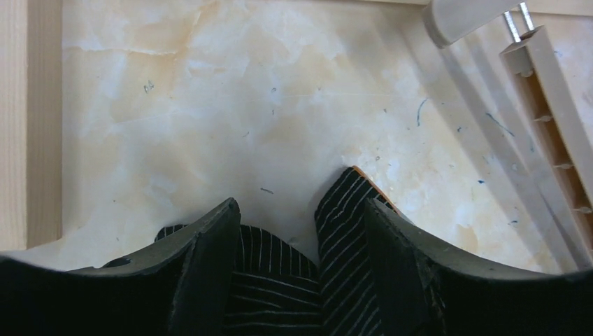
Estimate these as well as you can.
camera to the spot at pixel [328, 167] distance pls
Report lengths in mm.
172mm

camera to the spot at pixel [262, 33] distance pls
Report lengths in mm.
169mm

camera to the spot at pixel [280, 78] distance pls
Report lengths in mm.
169mm

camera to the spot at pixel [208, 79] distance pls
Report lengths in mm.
163mm

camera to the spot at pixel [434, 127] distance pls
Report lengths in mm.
183mm

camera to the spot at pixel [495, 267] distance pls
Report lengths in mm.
70mm

